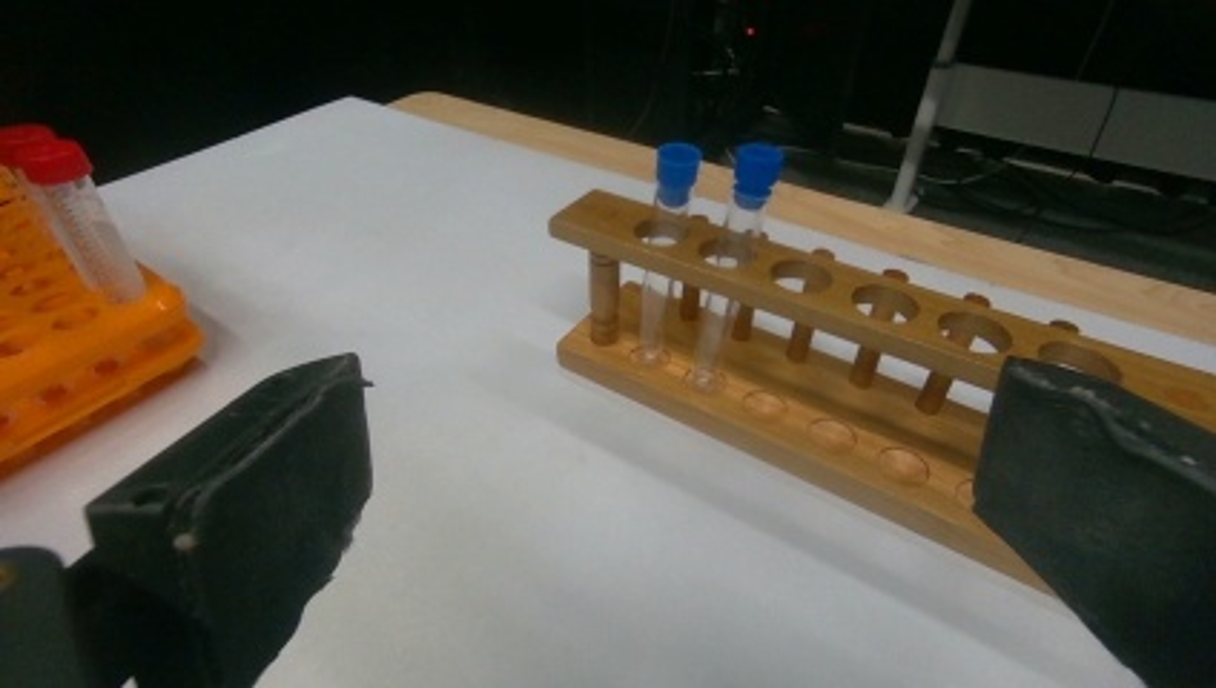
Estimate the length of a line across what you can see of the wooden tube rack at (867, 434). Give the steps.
Real size ≈ 9.0 cm
Edge pixels: (826, 485), (900, 274)
Size in pixels = √((900 − 826)² + (485 − 274)²) = 224 px
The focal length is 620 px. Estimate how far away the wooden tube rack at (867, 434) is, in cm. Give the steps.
Depth = focal length × real size ÷ size in pixels = 620 × 9.0 ÷ 224 = 24.9 cm
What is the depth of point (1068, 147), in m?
1.40
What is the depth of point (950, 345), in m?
0.20
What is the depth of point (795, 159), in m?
1.96
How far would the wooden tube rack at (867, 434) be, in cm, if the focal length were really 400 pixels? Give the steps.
Depth = focal length × real size ÷ size in pixels = 400 × 9.0 ÷ 224 = 16.1 cm
